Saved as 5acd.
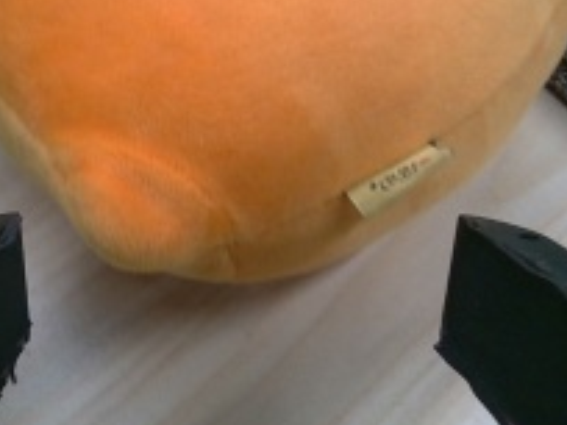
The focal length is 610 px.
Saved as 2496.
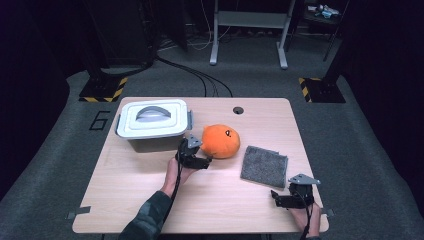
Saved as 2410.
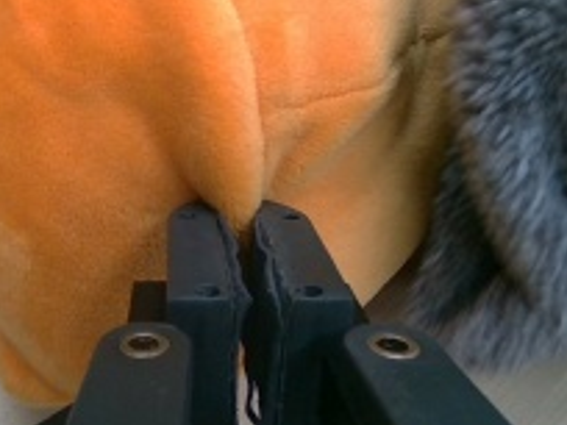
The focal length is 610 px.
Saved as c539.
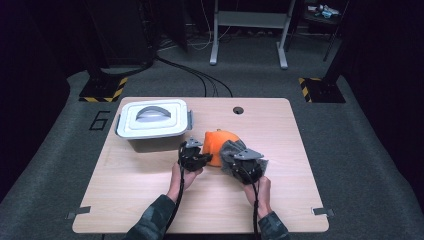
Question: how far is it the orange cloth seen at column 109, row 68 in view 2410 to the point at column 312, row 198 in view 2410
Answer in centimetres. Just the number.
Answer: 5

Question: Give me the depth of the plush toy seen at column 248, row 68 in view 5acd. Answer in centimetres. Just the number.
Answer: 11

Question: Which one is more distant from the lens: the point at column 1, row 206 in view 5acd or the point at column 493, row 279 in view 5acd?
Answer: point at column 1, row 206 in view 5acd

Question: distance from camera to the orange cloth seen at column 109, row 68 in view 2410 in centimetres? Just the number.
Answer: 9

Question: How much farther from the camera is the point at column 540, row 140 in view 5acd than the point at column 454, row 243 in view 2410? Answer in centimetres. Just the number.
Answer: 7

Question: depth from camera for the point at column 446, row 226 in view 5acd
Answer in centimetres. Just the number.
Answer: 18

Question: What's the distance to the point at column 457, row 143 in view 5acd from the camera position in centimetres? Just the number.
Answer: 13

